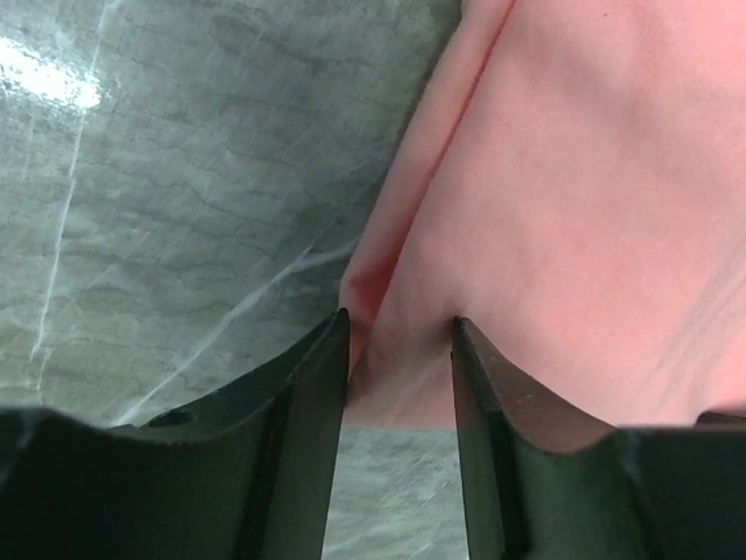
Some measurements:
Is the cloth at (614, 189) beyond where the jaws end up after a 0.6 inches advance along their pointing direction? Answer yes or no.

Yes

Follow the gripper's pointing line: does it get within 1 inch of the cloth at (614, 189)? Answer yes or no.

No

